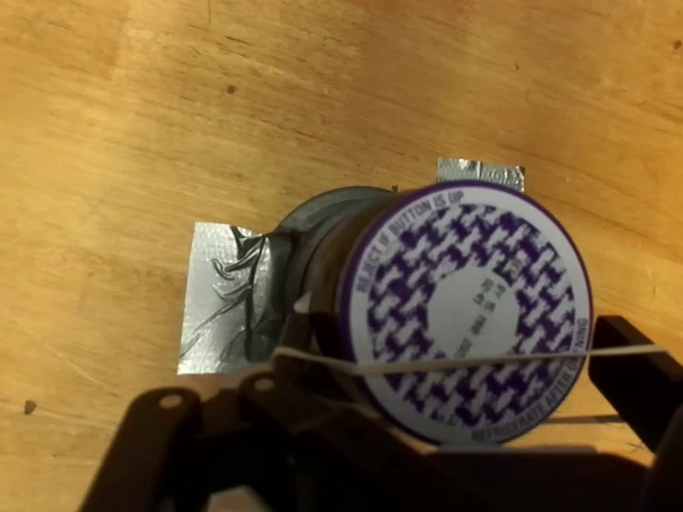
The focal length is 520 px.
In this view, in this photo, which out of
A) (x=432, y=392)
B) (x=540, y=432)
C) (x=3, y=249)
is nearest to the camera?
(x=432, y=392)

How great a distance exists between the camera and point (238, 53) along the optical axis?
0.251m

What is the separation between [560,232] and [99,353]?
203 mm

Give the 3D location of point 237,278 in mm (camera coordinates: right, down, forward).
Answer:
(-49, 11, 247)

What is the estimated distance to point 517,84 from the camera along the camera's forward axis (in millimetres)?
274

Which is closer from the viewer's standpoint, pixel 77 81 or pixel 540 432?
pixel 77 81

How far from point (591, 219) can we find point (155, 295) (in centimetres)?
22.7

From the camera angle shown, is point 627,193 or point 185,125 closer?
point 185,125

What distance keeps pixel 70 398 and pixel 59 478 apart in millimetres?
35

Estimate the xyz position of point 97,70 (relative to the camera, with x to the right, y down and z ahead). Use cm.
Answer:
(-11.0, -8.4, 24.1)

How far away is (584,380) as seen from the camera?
0.910 feet

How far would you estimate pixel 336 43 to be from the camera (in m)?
0.259

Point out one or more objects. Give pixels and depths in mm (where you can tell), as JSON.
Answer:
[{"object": "rubber band", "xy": [468, 363]}, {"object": "cup", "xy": [467, 310], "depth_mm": 122}]

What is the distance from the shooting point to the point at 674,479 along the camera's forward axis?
75mm

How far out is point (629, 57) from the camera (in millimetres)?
285

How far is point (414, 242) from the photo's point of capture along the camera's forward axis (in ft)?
0.395

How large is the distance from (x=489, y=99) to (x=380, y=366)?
20.1cm

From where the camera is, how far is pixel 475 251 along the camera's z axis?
12.3 centimetres
